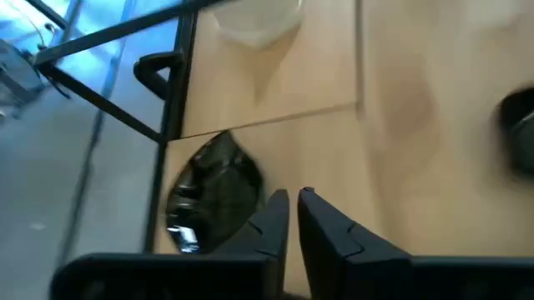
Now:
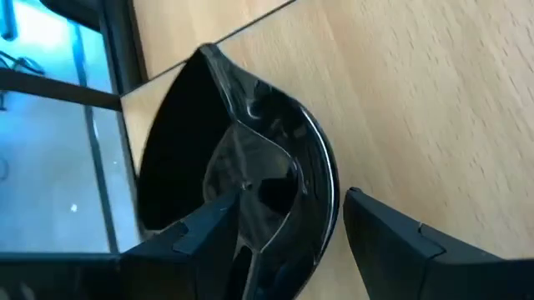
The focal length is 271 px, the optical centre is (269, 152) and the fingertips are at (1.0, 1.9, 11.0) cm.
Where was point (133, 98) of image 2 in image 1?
[174, 144]
